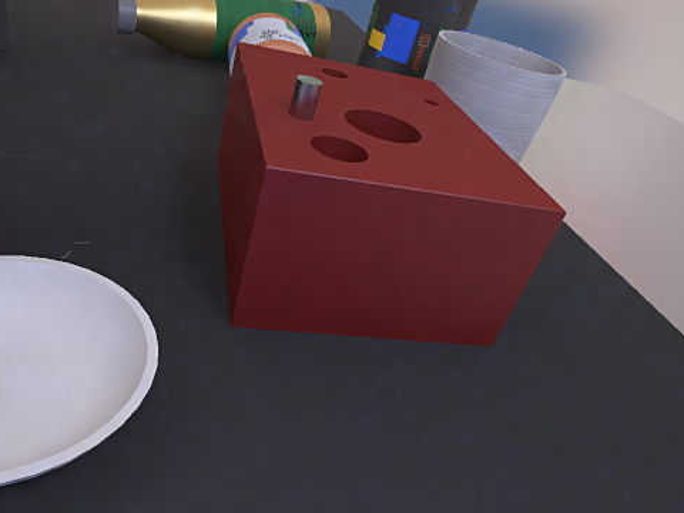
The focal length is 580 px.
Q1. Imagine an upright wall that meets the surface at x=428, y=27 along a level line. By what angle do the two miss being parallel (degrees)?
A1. 0

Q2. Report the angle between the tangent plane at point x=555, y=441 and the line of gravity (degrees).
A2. 90

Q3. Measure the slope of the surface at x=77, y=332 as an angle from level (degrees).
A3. 37

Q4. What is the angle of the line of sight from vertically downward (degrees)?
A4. 59

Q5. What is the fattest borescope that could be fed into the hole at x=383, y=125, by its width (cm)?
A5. 3.4

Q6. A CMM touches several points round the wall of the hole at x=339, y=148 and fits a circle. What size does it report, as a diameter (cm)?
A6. 2.2

